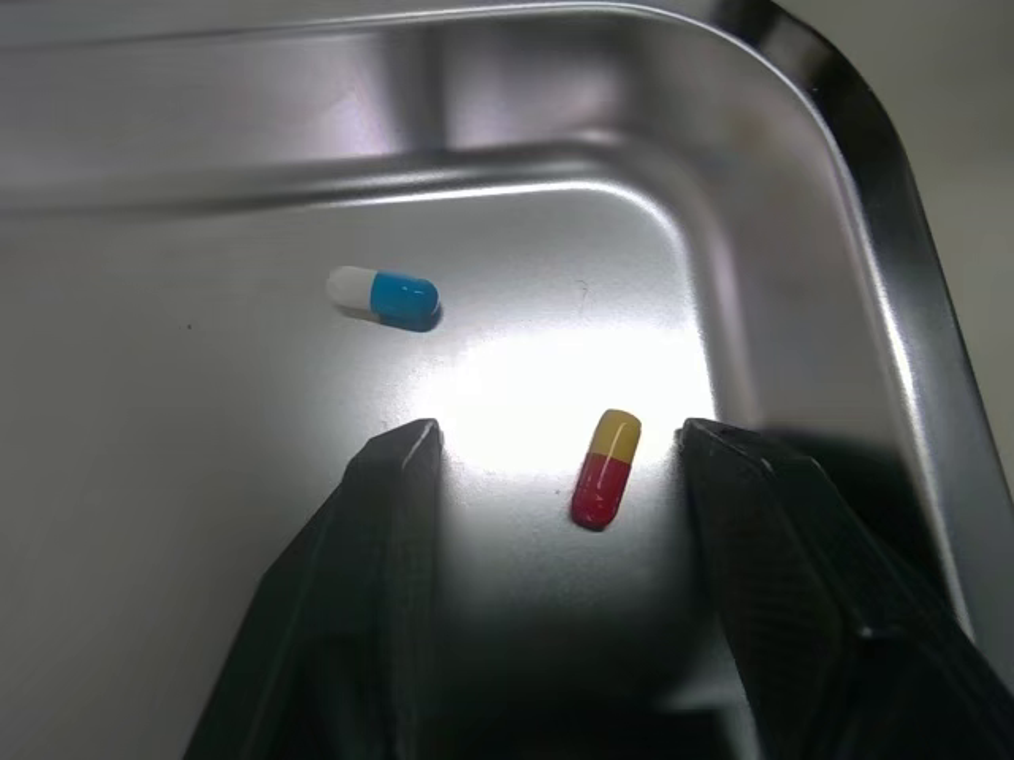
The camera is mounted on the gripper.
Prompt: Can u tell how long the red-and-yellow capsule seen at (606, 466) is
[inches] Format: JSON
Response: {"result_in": 0.8}

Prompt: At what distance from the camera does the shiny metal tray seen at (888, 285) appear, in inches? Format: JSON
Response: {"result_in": 3.4}

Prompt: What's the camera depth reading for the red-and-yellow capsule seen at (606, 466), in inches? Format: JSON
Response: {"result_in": 3.9}

